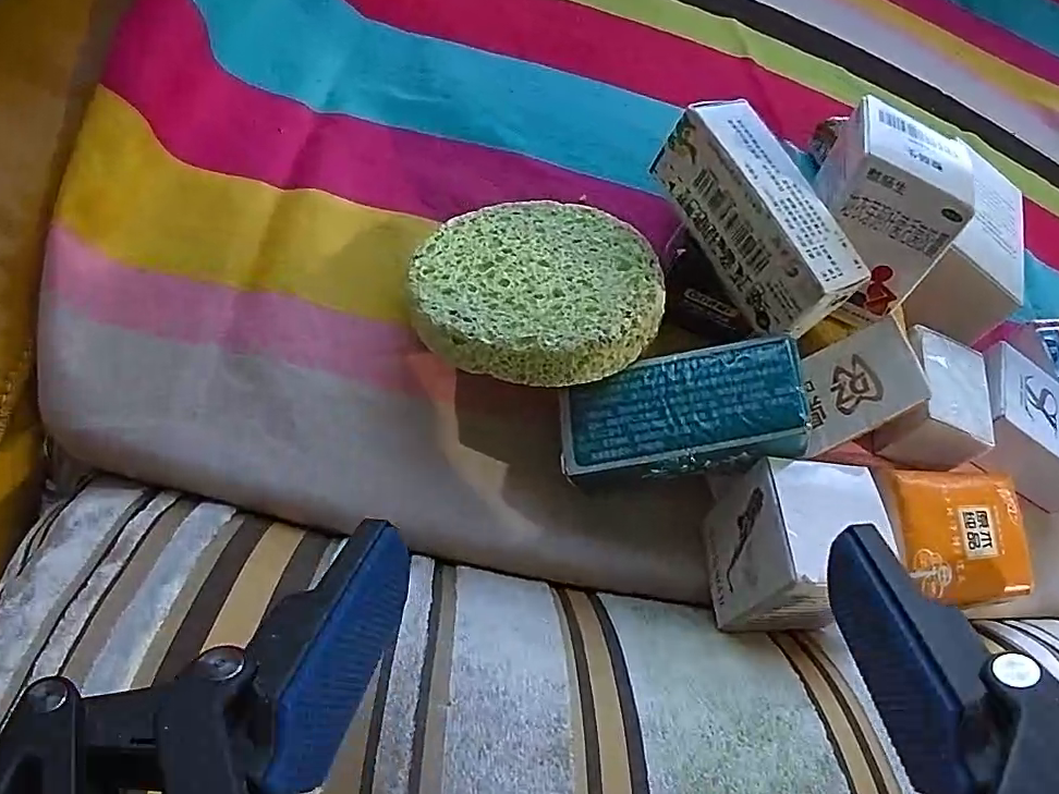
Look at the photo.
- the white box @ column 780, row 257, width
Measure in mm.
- 39 millimeters
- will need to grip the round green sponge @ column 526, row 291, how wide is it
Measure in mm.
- 74 millimeters
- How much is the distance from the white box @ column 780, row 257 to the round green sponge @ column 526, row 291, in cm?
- 7.3 centimeters
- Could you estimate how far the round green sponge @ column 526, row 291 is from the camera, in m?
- 0.192 meters
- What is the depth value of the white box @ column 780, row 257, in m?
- 0.186 meters
